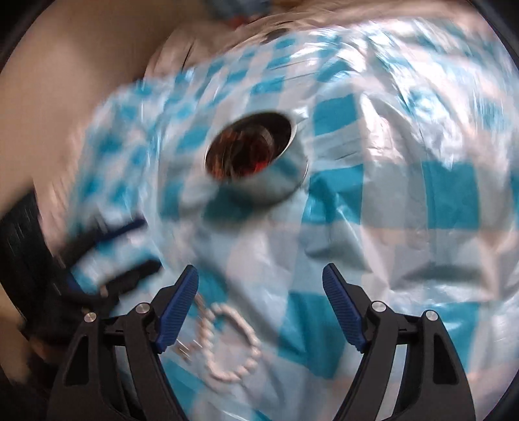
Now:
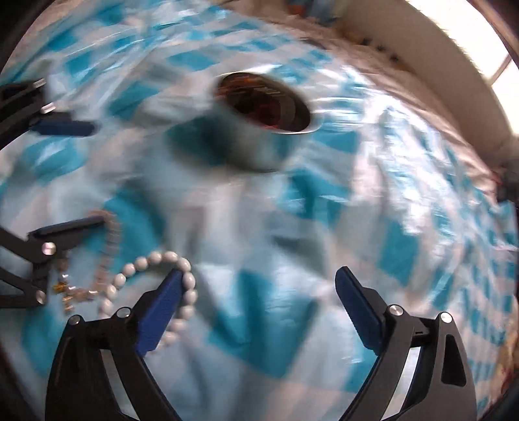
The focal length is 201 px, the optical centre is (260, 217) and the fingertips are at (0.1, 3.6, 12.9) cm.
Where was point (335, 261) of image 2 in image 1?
[374, 248]
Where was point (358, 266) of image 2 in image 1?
[405, 239]
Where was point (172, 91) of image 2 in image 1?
[192, 176]
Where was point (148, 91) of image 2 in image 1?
[178, 188]
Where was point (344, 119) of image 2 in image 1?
[335, 88]
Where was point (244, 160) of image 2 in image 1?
[265, 199]
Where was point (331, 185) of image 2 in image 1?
[346, 171]
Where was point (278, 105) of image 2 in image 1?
[261, 136]
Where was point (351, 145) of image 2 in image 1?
[353, 111]
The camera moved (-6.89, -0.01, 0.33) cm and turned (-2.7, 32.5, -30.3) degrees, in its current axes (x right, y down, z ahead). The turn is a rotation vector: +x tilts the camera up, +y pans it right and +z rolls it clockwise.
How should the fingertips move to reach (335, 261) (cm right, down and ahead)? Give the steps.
Same point in image 1: (374, 248)
Lens distortion: noticeable, but triangulation still works here
Without the rotation = (374, 248) rotated by (2.7, -32.5, 30.3) degrees = (230, 255)
Parallax in x = 230 − 335 = -105 px
Pixels from centre = 230 − 260 = -30 px
Depth = (focal length × move right − pixels from centre × move ahead) / parallax = (201 × (-6.89) − (-30) × 0.33) / (-105) = (-1384.89 − (-9.9)) / (-105) = -1374.99 / (-105) = 13.1 cm
Right of the camera ≈ 5.2 cm
Down from the camera ≈ 3.0 cm
From the fingertips = (right, down, depth) − fingertips = (5.2, 3.0, 13.1) − (0.1, 3.6, 12.9) = (5.1, -0.6, 0.2) cm
Would the fingertips close on that exact spot? no
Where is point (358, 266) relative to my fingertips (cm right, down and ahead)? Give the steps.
Same point in image 1: (405, 239)
Lens distortion: noticeable, but triangulation still works here
Without the rotation = (405, 239) rotated by (2.7, -32.5, 30.3) degrees = (254, 258)
Parallax in x = 254 − 358 = -104 px
Pixels from centre = 254 − 260 = -6 px
Depth = (focal length × move right − pixels from centre × move ahead) / parallax = (201 × (-6.89) − (-6) × 0.33) / (-104) = (-1384.89 − (-1.98)) / (-104) = -1382.91 / (-104) = 13.3 cm
Right of the camera ≈ 7.3 cm
Down from the camera ≈ 3.6 cm
From the fingertips = (right, down, depth) − fingertips = (7.3, 3.6, 13.3) − (0.1, 3.6, 12.9) = (7.2, 0.0, 0.4) cm
Would the fingertips close on that exact spot? no
